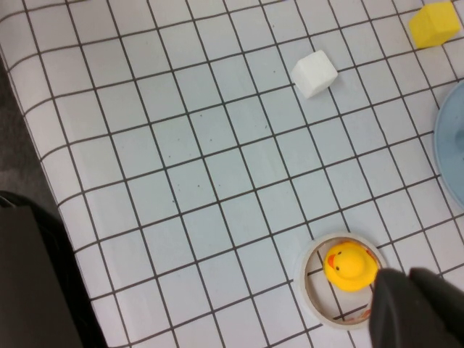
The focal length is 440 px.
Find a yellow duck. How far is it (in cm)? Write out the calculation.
Position in the image: (349, 265)
Edges: (336, 287), (363, 246)
Apparent span = sqrt((363 - 336)**2 + (287 - 246)**2) = 49 px
True span ~ 4.9 cm
Depth = focal length * true span / apparent span = 440 * 4.9 / 49 = 44.0 cm
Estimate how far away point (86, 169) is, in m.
0.423
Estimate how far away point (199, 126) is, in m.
0.452
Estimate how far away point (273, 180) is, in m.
0.452
